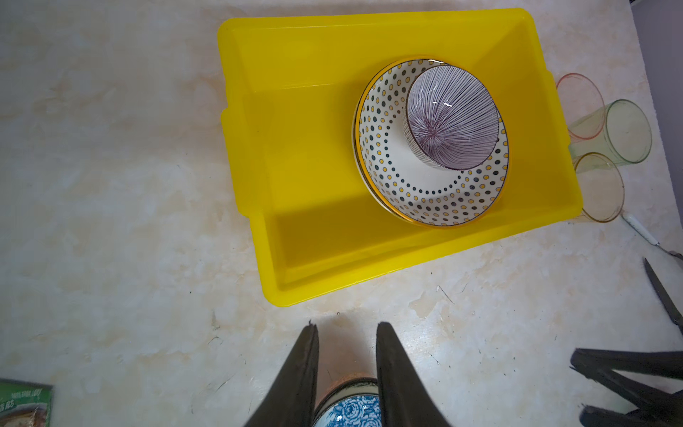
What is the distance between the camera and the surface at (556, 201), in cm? About 29.2 cm
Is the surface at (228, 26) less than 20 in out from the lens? Yes
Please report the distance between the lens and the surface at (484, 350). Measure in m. About 0.342 m
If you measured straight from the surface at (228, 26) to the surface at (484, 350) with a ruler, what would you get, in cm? About 47.6 cm
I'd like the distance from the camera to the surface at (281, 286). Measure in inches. About 8.3 in
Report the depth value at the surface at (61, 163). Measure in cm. About 25.9 cm
